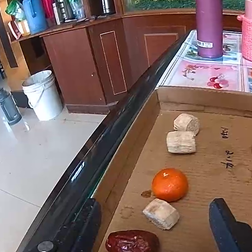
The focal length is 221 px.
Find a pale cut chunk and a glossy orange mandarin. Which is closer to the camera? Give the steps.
Pale cut chunk: pixel (161, 214), depth ≈ 17.6 cm
Glossy orange mandarin: pixel (170, 184), depth ≈ 20.0 cm
Depths: 17.6 < 20.0
Answer: pale cut chunk
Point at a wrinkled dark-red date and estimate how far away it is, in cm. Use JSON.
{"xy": [132, 245], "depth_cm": 16.0}
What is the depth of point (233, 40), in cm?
55.8
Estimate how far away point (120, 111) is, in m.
0.354
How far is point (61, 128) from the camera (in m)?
1.658
